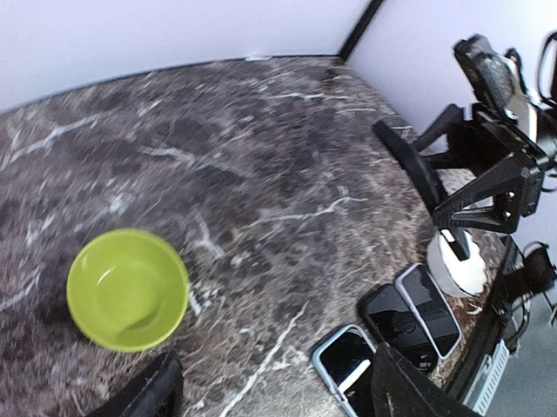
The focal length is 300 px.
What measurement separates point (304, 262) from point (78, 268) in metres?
0.263

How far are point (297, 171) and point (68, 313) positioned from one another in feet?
1.208

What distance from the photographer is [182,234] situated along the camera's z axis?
1.113 feet

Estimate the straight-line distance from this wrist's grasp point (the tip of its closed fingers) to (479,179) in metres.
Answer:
0.187

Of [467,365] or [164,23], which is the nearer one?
[467,365]

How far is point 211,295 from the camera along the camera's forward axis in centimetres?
31.3

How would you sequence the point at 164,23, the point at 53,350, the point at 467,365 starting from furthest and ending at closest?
the point at 164,23, the point at 467,365, the point at 53,350

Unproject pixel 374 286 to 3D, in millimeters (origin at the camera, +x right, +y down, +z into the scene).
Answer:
(146, 108, 396)

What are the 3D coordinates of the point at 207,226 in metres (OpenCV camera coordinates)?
(-0.077, 0.020, 0.357)

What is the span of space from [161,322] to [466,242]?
291 millimetres

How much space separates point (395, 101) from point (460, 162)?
2.087ft

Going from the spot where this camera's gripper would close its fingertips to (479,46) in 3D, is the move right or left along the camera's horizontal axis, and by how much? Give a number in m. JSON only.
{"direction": "right", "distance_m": 0.137}

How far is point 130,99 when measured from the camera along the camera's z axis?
421mm

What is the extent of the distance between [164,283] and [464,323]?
0.480 metres

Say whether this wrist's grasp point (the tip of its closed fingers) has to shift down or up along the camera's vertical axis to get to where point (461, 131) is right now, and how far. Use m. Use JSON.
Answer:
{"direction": "up", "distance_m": 0.127}

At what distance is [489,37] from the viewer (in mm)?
510

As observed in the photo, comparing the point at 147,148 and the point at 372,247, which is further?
the point at 372,247

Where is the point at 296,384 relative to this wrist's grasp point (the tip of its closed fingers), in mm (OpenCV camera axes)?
(25, 138, 196)

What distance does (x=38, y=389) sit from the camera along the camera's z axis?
0.623 feet

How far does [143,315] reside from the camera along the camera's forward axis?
10.44 inches

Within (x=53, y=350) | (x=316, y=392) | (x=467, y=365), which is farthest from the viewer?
(x=467, y=365)

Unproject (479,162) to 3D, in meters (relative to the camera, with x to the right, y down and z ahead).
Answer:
(0.194, -0.044, 0.229)

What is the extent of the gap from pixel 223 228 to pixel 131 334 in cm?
16.7

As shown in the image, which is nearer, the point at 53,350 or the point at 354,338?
the point at 53,350

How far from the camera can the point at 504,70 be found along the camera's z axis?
0.147 meters

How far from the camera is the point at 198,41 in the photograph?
0.509 meters

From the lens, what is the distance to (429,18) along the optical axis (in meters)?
0.608
